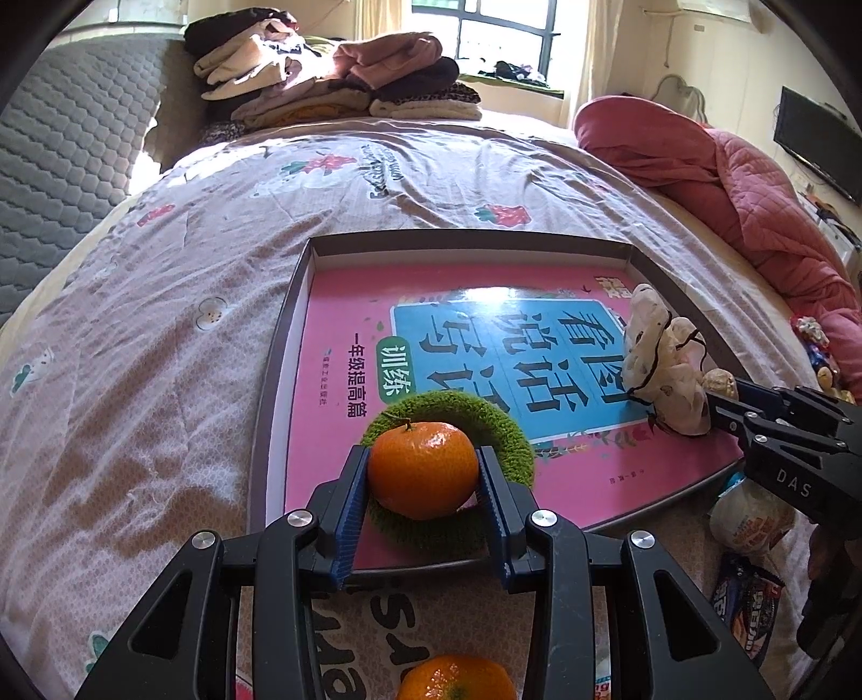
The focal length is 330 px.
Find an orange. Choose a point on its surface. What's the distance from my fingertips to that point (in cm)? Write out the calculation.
Where the fingertips would meet: pixel (425, 456), depth ≈ 13.1 cm
Orange: pixel (423, 467), depth ≈ 9.7 cm
Ahead = object depth − fingertip depth = 9.7 − 13.1 = -3.4 cm
Right of the fingertips ≈ 0.0 cm
Down from the fingertips ≈ -0.5 cm
Total distance = √(ahead² + right² + down²) = √((-3.4)² + 0.0² + (-0.5)²) = 3.4 cm
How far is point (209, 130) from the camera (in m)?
0.727
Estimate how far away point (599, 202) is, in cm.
40.3
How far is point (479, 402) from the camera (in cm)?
14.8
